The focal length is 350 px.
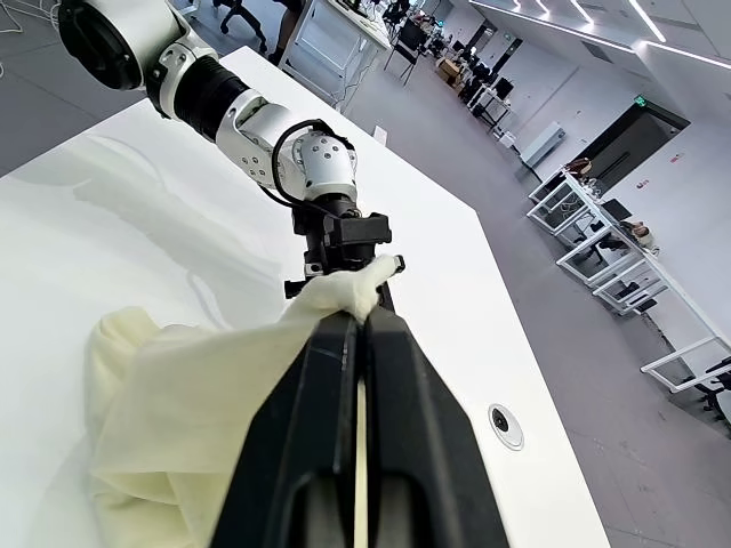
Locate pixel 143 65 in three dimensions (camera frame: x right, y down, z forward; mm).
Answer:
(-177, -182, 275)

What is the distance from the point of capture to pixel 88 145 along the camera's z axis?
1.113ft

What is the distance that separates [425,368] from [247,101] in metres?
0.296

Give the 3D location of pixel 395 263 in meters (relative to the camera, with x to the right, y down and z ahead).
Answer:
(0.010, -0.010, 0.117)

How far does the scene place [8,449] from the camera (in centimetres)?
18.0

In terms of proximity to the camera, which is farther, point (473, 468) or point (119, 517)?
point (119, 517)

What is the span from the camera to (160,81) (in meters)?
0.285

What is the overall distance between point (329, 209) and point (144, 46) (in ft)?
0.626

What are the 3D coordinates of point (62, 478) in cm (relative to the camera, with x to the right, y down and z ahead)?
(-16.4, 10.1, 18.5)

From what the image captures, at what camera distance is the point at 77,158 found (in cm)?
32.3

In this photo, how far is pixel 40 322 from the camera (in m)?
0.229

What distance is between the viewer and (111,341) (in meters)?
0.241

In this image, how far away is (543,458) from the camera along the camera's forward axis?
444 mm

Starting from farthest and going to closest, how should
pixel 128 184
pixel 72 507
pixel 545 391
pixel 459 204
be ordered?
pixel 459 204, pixel 545 391, pixel 128 184, pixel 72 507

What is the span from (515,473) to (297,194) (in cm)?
38.5

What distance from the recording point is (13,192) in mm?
269

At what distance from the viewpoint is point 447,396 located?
0.065 meters

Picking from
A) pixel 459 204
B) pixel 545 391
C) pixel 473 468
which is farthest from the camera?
pixel 459 204

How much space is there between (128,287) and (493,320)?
0.537 metres

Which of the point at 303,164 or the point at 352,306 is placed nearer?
the point at 352,306

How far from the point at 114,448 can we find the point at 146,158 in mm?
320

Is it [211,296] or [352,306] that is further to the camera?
[211,296]

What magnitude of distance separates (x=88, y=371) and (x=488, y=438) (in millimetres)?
391
